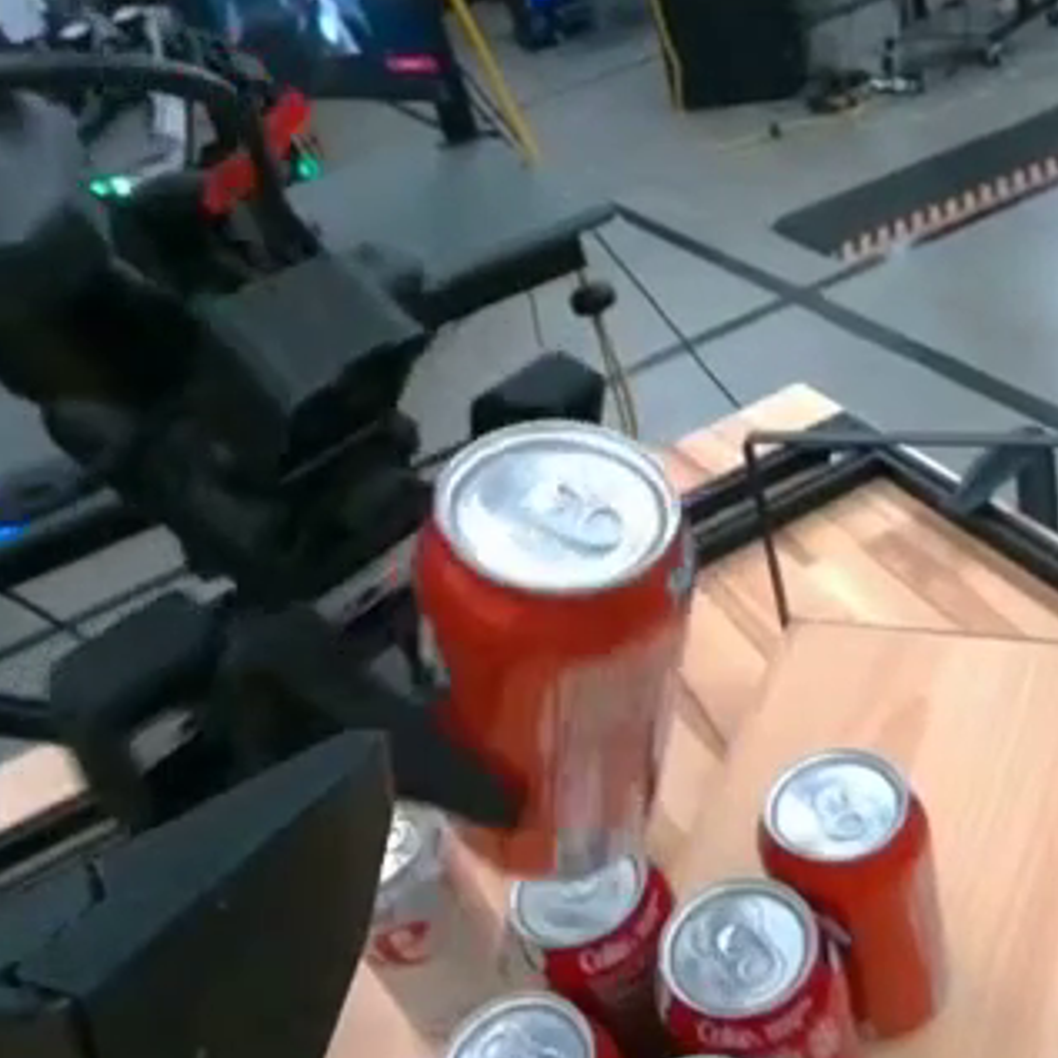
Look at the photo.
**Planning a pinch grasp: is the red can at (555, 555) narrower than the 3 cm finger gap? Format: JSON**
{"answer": false}

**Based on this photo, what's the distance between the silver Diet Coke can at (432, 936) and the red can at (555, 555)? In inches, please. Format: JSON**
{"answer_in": 13.2}

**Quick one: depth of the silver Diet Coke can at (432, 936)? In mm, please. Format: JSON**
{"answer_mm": 510}

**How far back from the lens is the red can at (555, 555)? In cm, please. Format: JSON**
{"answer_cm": 23.6}

